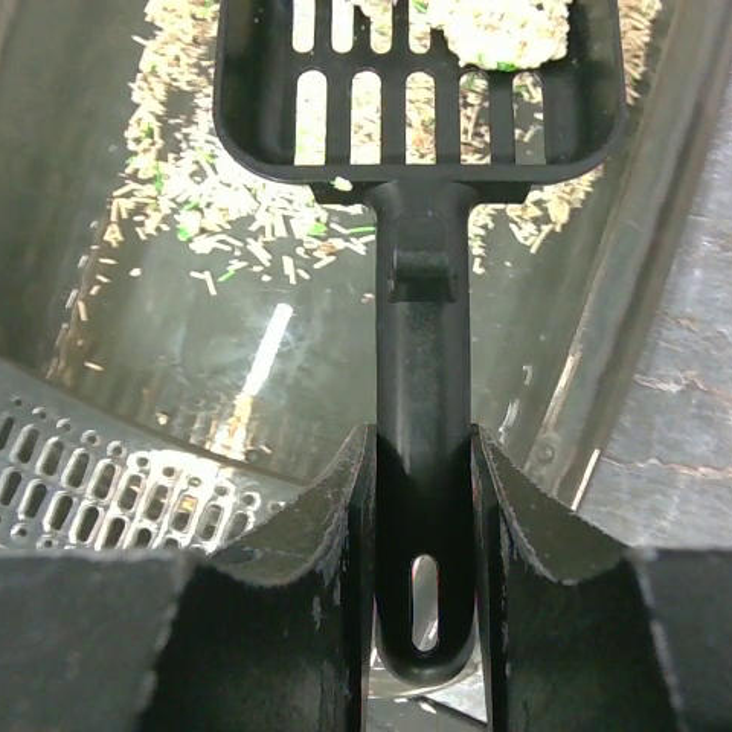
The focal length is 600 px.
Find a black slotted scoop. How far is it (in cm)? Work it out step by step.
Location: (421, 205)
Edge pixels: (419, 54), (419, 682)
Size in the image = 682 - 54 = 628 px
Real size ≈ 16.1 cm
Distance = focal length × real size / size in the image = 600 × 16.1 / 628 = 15.4 cm
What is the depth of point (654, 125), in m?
0.185
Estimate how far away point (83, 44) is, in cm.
27.9
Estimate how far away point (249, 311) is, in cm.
27.7
